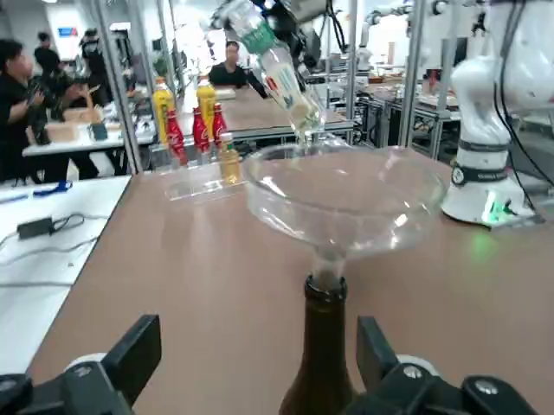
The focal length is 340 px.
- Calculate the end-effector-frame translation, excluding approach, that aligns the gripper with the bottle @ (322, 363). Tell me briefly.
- About 1.6 inches right and 3.0 inches down.
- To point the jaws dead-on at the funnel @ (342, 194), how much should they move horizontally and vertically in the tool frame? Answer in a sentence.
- Move 2.0 inches right and 2.1 inches up.
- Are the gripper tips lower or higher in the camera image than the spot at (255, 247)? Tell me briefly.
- The gripper tips are lower in the camera image.
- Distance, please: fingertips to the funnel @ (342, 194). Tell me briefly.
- Looks like 4.2 inches.
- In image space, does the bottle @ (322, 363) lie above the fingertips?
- No.
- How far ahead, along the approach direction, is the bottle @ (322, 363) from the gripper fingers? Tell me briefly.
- 3.5 inches forward.
